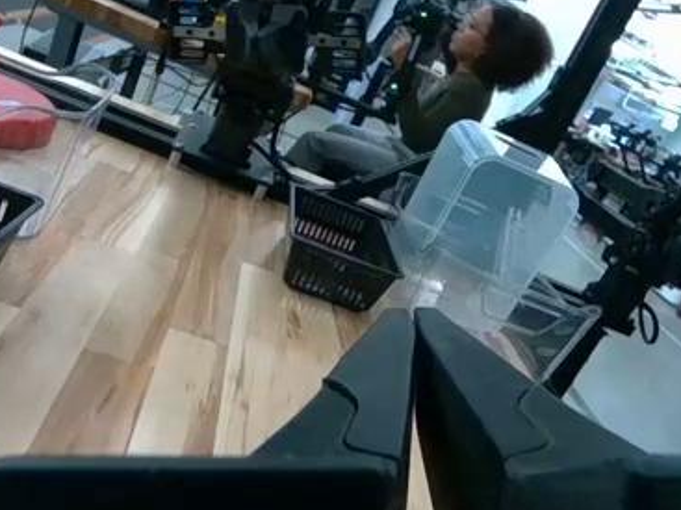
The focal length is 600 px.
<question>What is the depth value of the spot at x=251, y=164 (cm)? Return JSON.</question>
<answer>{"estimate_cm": 77.5}</answer>
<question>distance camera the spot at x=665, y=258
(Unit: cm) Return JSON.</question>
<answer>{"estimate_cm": 84.5}</answer>
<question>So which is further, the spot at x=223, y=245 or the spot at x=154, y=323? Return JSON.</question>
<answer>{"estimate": "spot at x=223, y=245"}</answer>
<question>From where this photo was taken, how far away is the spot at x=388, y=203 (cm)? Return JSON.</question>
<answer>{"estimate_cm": 80.8}</answer>
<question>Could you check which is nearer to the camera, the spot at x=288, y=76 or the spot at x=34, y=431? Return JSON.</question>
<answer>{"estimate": "spot at x=34, y=431"}</answer>
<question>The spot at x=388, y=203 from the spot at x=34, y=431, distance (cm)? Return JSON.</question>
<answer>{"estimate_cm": 56.4}</answer>
